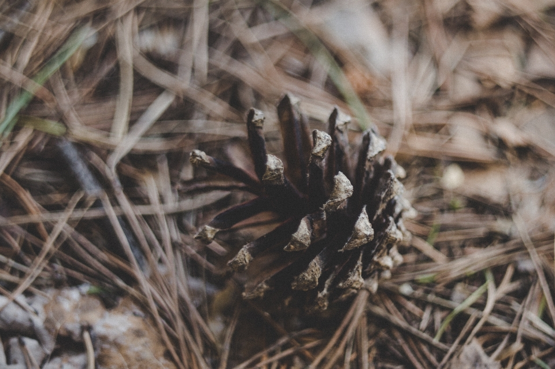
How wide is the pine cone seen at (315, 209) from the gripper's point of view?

Somewhere near 4.4 cm.

